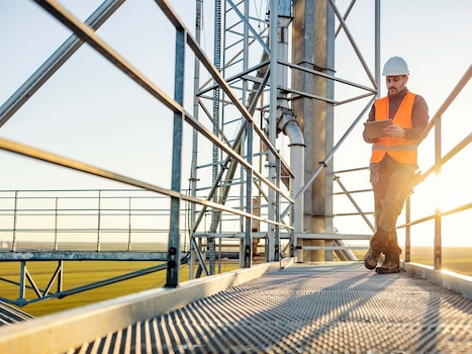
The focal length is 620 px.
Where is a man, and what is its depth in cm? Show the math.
Location: (393, 162)
Edge pixels: (381, 273), (401, 59)
Size in pixels = sqrt((401 - 381)^2 + (273 - 59)^2) = 215 px
Actual size ≈ 165.9 cm
Distance from the camera = focal length * actual size / size in pixels = 620 * 165.9 / 215 = 478.4 cm
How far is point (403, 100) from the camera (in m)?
4.699
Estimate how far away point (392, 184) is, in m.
4.746
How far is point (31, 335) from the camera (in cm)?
195.5
